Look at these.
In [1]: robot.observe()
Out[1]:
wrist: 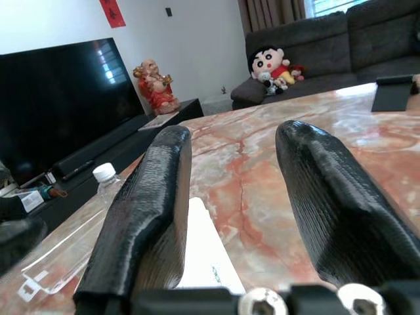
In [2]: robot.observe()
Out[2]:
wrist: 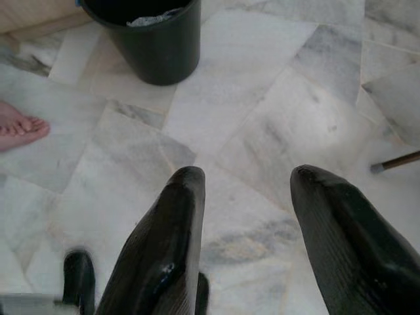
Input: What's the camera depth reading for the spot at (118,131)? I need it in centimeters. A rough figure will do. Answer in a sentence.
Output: That's 78 centimeters.
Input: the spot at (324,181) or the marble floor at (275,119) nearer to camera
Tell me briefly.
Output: Looks like the spot at (324,181).
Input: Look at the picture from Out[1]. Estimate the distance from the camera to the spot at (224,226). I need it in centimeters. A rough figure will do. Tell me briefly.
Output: 39 centimeters from the camera.
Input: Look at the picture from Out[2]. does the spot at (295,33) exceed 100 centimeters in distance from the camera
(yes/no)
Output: No
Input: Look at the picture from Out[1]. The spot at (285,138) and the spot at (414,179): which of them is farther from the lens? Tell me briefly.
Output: Probably the spot at (414,179).
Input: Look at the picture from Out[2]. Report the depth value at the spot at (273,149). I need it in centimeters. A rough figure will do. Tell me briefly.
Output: About 75 centimeters from the camera.
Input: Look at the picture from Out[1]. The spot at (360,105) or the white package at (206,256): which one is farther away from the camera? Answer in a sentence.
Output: The spot at (360,105) lies farther out.
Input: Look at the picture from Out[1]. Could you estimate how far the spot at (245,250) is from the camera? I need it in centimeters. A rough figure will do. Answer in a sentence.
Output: Its depth is about 34 centimeters.
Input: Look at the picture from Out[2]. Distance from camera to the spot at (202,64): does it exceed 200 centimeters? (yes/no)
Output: No
